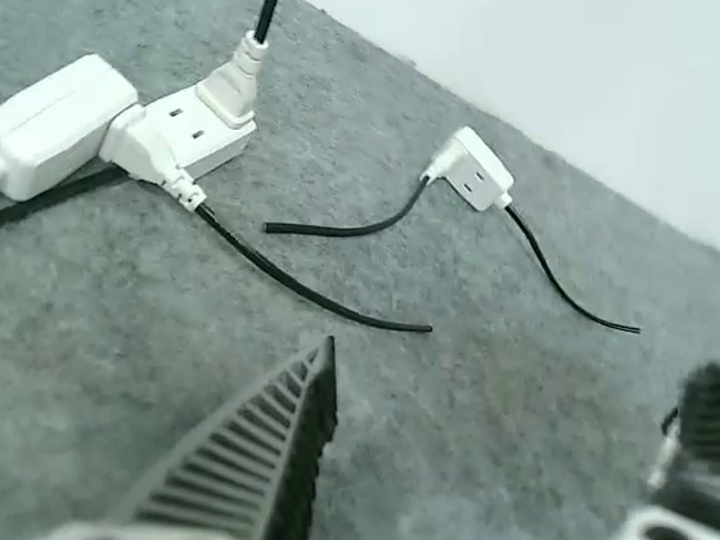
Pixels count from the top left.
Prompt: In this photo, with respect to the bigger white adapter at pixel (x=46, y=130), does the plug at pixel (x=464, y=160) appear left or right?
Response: right

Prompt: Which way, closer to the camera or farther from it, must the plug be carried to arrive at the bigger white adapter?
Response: closer

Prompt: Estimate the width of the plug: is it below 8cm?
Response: yes

